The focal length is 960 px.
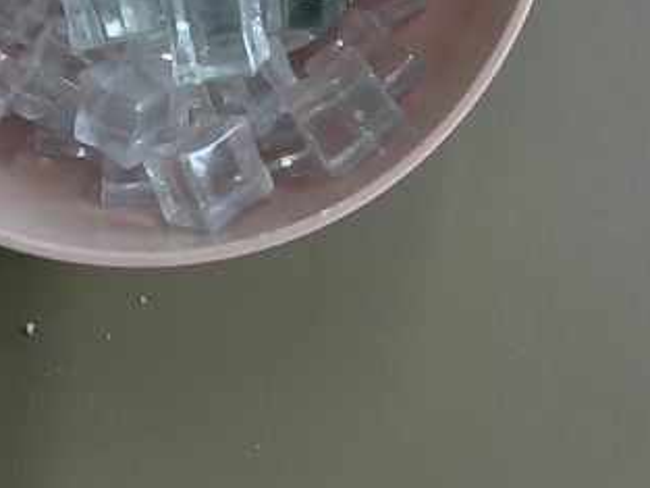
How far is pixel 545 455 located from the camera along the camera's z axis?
338 mm

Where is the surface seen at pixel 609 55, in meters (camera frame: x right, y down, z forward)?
(0.098, -0.065, 0.332)

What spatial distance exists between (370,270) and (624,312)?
9.0 centimetres

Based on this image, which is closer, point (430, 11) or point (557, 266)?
point (430, 11)

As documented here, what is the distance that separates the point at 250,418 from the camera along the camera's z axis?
32.5 cm

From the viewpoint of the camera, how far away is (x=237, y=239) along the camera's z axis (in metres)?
0.229

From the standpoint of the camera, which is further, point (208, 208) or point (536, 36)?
point (536, 36)

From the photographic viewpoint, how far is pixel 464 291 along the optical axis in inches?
13.03

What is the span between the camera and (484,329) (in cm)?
33.3

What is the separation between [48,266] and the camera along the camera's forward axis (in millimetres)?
313

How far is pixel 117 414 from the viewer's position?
0.319 meters

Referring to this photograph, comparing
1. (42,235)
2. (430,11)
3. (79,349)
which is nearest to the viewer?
(42,235)

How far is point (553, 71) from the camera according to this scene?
1.082 ft

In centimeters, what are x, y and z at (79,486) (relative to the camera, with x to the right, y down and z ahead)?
(-8.1, 8.0, 31.9)

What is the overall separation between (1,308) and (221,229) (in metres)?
0.112

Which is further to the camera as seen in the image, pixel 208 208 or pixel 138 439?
pixel 138 439

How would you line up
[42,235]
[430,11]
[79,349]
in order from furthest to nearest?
[79,349] → [430,11] → [42,235]

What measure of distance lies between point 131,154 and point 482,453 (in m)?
0.168

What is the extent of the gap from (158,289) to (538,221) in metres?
0.131

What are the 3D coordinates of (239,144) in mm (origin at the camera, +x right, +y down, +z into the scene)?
(-21, -25, 239)

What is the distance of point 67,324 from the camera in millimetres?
315

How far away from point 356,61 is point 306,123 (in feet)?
0.068

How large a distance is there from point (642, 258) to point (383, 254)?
0.300 ft
